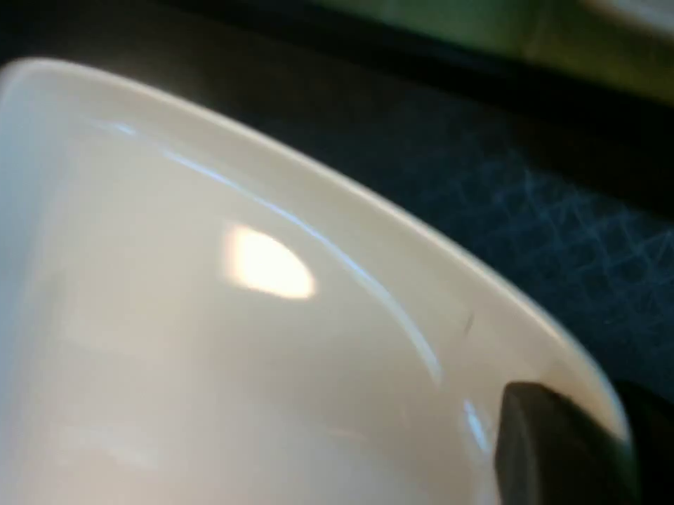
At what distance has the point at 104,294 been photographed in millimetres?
250

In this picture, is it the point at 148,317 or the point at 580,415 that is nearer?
the point at 580,415

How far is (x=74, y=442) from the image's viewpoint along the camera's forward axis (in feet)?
0.823

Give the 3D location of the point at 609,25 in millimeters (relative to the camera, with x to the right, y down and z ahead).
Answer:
(85, -70, 200)

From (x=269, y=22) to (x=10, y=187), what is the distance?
0.122 meters

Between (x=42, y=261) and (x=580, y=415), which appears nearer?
(x=580, y=415)

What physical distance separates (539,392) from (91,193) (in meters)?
0.196

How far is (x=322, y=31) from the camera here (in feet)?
0.728

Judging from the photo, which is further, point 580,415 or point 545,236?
point 545,236

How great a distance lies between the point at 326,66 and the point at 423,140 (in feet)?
0.142

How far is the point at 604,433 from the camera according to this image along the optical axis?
0.320ft

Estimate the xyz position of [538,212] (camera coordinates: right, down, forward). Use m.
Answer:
(0.065, -0.013, 0.205)

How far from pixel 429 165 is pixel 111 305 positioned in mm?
134

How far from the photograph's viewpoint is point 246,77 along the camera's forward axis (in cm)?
22.9

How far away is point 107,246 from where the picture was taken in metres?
0.247

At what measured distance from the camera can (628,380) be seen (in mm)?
199

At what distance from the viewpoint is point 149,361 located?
0.245 meters

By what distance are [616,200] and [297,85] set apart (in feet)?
0.369

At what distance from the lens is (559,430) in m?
0.092

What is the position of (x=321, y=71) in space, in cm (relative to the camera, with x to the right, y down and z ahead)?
(-0.5, -6.3, 22.2)
